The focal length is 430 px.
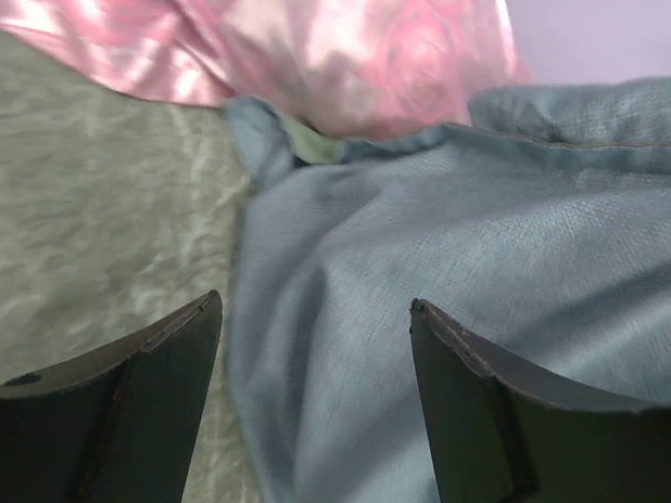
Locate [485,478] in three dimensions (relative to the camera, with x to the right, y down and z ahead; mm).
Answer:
(28, 42, 77)

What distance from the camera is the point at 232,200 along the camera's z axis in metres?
0.357

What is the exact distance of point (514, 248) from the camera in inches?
8.77

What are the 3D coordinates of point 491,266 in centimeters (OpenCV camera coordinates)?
(8.2, 0.8, 22.4)

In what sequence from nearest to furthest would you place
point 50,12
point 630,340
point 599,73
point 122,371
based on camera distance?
point 122,371 < point 630,340 < point 50,12 < point 599,73

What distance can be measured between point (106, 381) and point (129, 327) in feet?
0.742

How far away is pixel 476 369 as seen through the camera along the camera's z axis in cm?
8.6

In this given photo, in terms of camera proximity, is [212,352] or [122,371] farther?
[212,352]

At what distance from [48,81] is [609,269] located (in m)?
0.336

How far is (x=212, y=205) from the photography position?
1.119ft

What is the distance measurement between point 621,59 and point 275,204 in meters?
0.583

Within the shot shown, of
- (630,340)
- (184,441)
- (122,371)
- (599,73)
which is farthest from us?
(599,73)

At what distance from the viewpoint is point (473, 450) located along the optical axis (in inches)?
3.31

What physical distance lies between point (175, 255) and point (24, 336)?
0.105 metres

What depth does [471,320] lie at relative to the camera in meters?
0.218

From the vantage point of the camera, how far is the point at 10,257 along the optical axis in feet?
0.771

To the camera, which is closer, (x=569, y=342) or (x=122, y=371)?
(x=122, y=371)

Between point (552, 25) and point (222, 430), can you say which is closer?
point (222, 430)

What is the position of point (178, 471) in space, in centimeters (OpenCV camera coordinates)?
(-4.1, 5.8, 11.0)

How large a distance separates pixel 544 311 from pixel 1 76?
32.6cm

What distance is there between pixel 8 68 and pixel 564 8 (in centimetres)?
70.8

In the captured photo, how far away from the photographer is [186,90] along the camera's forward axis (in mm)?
325

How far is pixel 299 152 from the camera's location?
371 millimetres
